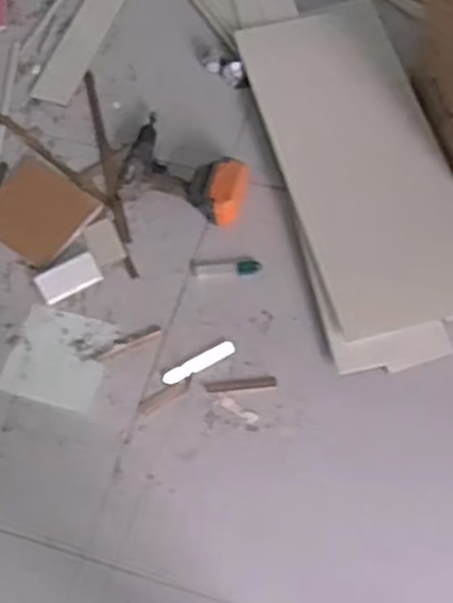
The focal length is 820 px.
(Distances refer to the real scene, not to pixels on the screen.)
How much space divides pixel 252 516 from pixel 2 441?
446mm

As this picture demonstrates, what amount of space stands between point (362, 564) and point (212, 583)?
0.803 ft

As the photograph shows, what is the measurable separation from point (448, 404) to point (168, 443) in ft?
1.565

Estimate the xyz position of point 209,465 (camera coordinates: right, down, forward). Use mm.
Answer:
(-29, 278, 1382)

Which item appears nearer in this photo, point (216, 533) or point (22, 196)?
point (216, 533)

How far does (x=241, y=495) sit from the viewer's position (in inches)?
53.71

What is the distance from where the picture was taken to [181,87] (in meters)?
1.614

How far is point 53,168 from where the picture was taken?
62.46 inches

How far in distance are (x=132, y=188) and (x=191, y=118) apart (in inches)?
7.12

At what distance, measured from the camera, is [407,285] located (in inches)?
58.28

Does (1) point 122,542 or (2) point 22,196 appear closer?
(1) point 122,542

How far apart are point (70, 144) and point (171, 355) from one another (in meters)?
0.478

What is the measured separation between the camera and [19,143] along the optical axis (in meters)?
1.617

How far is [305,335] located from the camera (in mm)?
1427

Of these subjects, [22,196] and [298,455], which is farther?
[22,196]

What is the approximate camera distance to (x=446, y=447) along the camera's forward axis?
4.424 feet

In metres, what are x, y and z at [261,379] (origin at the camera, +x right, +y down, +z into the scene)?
(0.061, 0.136, 1.419)

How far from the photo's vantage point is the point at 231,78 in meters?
1.608

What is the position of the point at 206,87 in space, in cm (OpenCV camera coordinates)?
(-3.8, -41.8, 160.8)

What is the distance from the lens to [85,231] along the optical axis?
1546mm

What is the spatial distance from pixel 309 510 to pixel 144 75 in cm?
90.0
